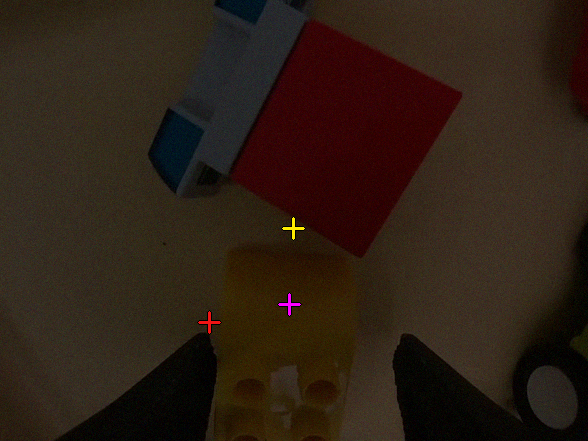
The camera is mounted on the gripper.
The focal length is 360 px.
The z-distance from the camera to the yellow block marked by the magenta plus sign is 8.4 cm.
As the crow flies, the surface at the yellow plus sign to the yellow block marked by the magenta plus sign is 2.3 cm.
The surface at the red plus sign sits 10.4 cm from the camera.
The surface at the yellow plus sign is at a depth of 9.8 cm.
